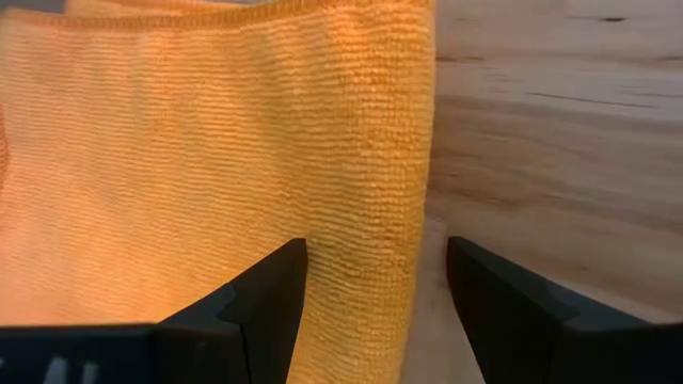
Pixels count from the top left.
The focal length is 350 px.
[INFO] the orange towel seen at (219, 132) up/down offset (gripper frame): 1.2 inches up
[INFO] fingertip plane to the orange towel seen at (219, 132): 1.4 inches
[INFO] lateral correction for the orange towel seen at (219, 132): Left
